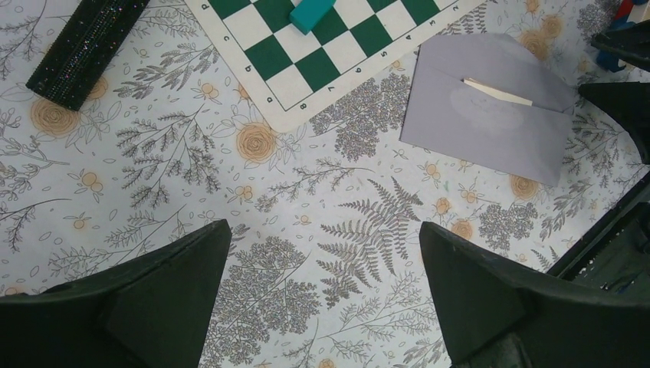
For alignment with the light grey envelope near <502, 134>, is a rightward move of the end effector required?
A. Yes
B. No
A
If the gripper moves 40 cm in the direction it points, is it still short of the light grey envelope near <502, 134>, or not?
A. Yes
B. No
B
